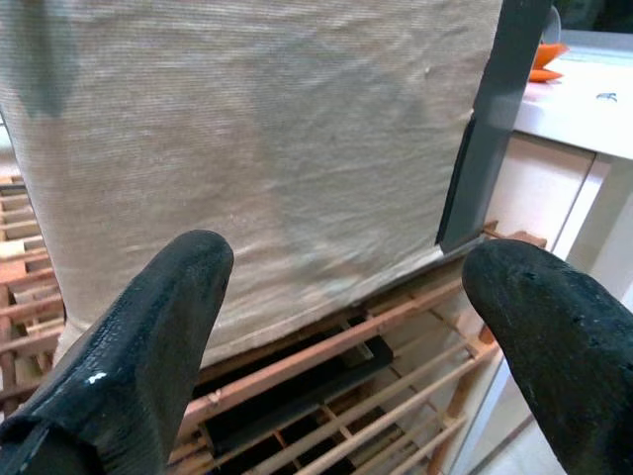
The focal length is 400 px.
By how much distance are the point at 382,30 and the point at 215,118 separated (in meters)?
0.111

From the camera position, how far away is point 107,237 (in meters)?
0.191

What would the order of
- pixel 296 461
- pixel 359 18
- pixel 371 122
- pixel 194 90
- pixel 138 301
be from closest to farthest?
pixel 138 301
pixel 194 90
pixel 359 18
pixel 371 122
pixel 296 461

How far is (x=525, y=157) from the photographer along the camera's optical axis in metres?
0.507

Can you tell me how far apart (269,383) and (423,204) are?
7.41 inches

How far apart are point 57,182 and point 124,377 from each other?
14.7 cm

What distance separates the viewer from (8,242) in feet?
1.307

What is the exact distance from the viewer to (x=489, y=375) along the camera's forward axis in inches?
25.47

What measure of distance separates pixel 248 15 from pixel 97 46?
0.066 m

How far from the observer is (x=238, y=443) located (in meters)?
0.406

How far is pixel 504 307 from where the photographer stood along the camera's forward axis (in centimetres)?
8.5

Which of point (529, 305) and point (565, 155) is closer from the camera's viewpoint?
point (529, 305)

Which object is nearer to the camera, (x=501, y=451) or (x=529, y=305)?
(x=529, y=305)

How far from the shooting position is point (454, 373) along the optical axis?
557 mm

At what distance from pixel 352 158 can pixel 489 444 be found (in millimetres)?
768

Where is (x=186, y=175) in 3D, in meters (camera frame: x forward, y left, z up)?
(0.198, 0.065, 0.029)

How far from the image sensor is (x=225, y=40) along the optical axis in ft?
0.586

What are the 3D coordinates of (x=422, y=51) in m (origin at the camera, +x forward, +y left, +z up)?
(0.254, -0.068, 0.117)

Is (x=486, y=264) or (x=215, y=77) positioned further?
(x=215, y=77)

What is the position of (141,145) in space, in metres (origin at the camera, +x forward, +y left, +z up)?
(0.180, 0.079, 0.040)

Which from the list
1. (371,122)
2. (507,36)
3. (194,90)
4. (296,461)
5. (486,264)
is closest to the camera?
(486,264)

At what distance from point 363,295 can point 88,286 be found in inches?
8.08

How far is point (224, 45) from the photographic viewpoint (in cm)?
17.9
